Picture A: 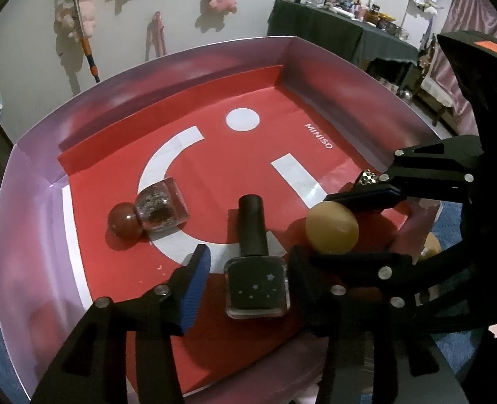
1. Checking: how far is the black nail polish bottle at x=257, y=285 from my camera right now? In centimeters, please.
The depth is 9.8 centimetres.
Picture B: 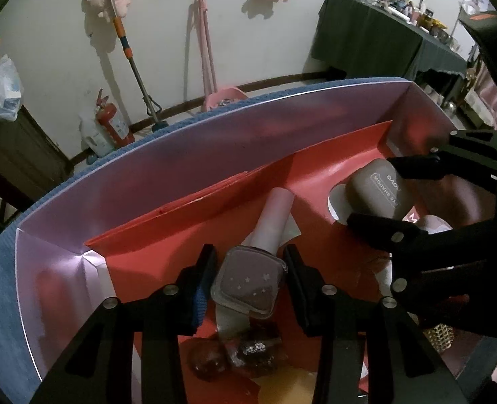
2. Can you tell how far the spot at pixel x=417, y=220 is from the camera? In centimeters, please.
That's 11.8 centimetres.
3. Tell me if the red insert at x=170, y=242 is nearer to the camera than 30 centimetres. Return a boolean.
True
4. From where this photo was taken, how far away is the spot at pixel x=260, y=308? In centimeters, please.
It's roughly 8.9 centimetres from the lens.
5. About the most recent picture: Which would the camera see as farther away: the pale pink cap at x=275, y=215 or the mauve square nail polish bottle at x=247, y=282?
The pale pink cap is deeper.
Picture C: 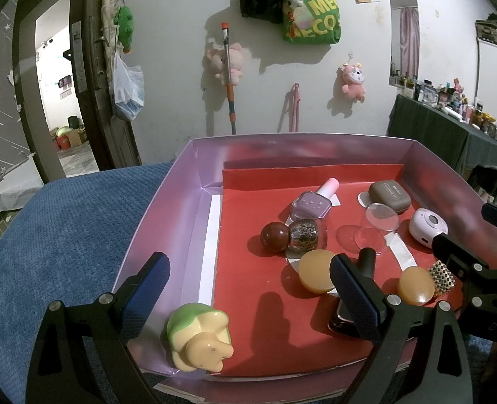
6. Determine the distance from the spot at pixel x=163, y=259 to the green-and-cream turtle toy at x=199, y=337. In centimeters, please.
About 4.6 centimetres.
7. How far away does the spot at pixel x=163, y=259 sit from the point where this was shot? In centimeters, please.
It's about 10.3 centimetres away.
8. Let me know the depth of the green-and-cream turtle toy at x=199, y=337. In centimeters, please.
I'd say 8.7 centimetres.
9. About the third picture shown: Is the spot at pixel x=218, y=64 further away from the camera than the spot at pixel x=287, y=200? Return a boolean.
True
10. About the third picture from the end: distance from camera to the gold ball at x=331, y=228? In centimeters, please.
Depth: 11.9 centimetres.
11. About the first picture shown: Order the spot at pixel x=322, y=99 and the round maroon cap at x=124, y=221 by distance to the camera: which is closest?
It's the round maroon cap at x=124, y=221.
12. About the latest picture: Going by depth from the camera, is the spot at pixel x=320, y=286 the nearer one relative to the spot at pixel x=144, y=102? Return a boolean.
True
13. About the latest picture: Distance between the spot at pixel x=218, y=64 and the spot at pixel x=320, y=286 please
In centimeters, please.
Roughly 111.2 centimetres.
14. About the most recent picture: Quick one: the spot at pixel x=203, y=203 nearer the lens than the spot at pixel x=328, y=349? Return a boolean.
False
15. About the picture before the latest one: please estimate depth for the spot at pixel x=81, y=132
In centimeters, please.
Estimated at 85.4 centimetres.
